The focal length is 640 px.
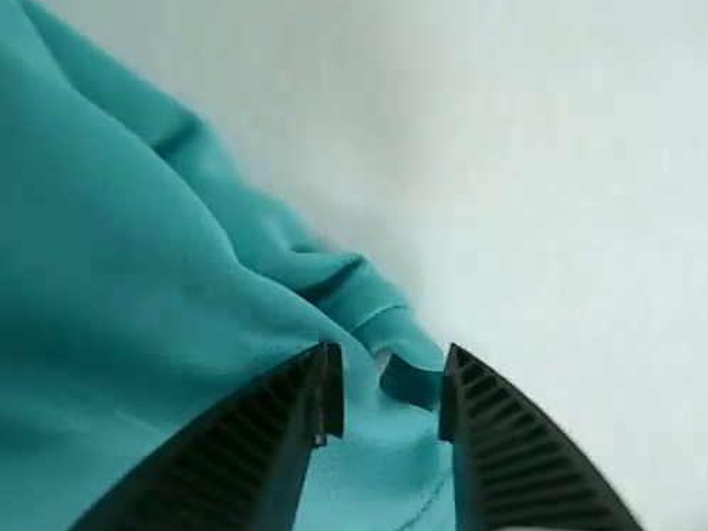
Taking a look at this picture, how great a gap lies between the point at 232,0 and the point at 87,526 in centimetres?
11.1

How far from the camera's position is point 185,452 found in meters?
0.098

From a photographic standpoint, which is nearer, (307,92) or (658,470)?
(307,92)

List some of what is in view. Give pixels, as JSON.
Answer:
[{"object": "soft teal fabric shirt", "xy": [80, 290]}]

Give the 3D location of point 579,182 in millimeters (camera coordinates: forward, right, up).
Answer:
(160, 57, 21)

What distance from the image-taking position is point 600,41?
0.504 ft

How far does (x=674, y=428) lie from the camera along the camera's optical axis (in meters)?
0.176

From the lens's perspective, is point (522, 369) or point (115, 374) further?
point (522, 369)

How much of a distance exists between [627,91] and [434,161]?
0.051 meters

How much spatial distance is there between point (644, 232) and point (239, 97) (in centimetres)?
10.7

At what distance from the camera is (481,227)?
0.523 feet

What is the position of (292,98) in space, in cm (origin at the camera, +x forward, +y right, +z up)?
(14.9, -1.4, 3.9)

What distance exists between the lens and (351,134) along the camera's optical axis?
152mm

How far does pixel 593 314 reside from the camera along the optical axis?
0.548 ft

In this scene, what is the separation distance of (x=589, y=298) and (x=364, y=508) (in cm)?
7.8

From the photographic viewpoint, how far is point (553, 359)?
0.168m

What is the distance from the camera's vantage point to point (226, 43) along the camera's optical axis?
0.479 feet
